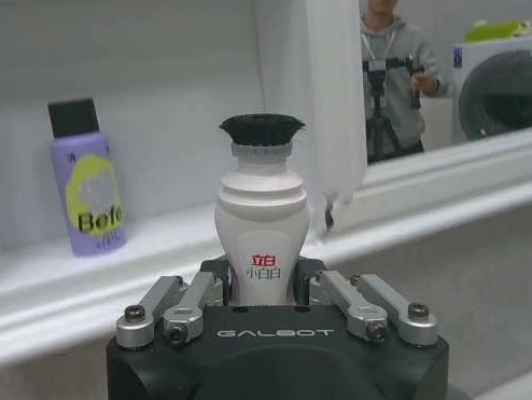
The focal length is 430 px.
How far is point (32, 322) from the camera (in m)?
0.297
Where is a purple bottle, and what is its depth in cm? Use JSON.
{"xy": [83, 168], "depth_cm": 32.5}
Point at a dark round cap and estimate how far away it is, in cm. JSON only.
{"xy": [73, 118], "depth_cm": 32.2}
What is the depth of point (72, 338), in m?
0.290
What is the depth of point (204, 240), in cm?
34.8
